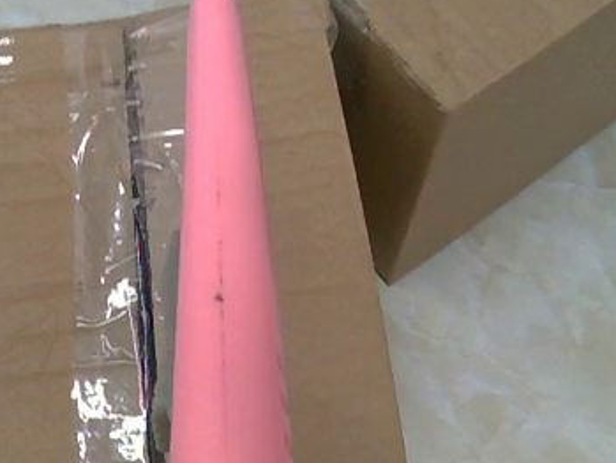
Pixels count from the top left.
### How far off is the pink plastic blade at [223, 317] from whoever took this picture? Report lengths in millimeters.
81 millimeters.

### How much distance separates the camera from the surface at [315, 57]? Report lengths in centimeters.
24 centimeters.

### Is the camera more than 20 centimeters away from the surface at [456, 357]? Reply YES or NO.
YES.

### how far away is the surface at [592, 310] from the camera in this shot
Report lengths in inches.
15 inches.

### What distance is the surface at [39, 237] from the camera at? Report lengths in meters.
0.21 meters.

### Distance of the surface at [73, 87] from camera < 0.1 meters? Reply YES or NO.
NO.

